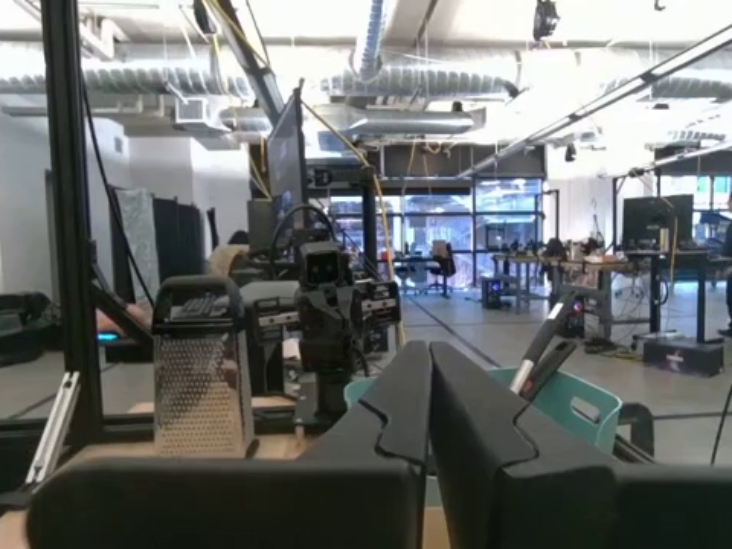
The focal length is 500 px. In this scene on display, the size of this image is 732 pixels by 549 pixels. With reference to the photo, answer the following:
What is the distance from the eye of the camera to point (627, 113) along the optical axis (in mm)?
5250

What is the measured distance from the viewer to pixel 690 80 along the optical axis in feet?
13.989

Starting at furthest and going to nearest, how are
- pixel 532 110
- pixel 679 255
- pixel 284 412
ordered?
pixel 532 110, pixel 679 255, pixel 284 412

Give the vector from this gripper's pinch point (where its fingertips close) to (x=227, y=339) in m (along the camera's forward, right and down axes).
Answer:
(0.536, -0.192, 0.065)

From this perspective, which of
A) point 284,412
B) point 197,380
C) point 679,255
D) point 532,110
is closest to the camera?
point 197,380

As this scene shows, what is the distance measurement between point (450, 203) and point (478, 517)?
19.029ft

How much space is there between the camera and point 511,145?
5459 mm

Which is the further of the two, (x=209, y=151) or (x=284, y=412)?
(x=209, y=151)

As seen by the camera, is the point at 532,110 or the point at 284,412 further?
the point at 532,110

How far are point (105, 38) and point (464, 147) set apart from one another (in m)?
3.659

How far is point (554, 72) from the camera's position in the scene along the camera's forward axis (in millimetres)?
4283

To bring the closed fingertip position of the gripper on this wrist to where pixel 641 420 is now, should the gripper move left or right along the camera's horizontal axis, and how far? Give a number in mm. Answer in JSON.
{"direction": "right", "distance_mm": 370}

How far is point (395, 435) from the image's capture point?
65 mm

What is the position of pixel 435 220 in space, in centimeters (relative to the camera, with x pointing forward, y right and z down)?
(573.9, 81.6, -62.8)

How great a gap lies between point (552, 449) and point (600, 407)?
1.711 feet

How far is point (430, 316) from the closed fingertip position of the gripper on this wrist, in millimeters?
5043

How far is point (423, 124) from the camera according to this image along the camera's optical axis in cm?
513.1

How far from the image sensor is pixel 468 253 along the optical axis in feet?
18.712

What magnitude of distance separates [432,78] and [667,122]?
282.4cm

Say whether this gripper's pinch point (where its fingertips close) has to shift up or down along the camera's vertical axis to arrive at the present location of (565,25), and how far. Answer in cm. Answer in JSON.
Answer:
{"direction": "up", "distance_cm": 200.3}

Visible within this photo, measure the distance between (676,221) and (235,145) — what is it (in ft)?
14.263

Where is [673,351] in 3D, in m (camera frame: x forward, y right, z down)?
(3.678, 2.372, 0.594)

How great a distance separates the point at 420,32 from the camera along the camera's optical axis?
4.061 metres

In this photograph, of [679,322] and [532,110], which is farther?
[532,110]

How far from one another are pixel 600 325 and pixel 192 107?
4380 mm

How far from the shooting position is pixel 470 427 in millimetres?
72

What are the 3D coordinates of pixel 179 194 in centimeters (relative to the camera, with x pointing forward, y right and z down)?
(528.6, -195.6, -84.1)
